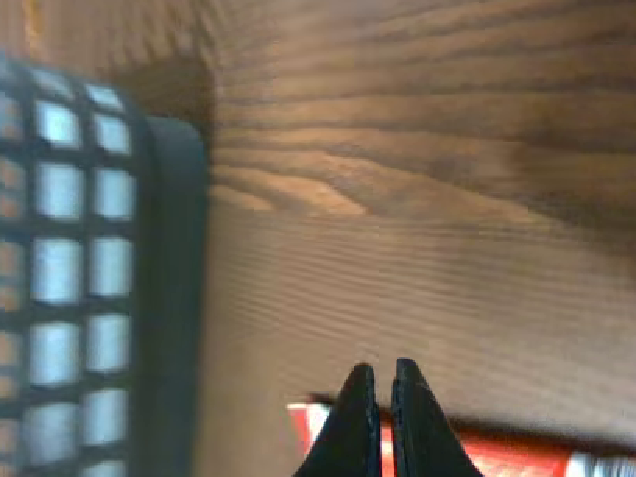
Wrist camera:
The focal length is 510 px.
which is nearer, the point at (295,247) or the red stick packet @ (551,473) Should be the red stick packet @ (551,473).
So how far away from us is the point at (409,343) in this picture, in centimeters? Maybe 18 cm.
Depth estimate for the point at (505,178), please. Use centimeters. Depth: 15 cm.
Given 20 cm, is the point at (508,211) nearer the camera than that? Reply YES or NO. YES
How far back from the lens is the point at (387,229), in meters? I'd say 0.19 m.
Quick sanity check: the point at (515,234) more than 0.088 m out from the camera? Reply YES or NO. YES
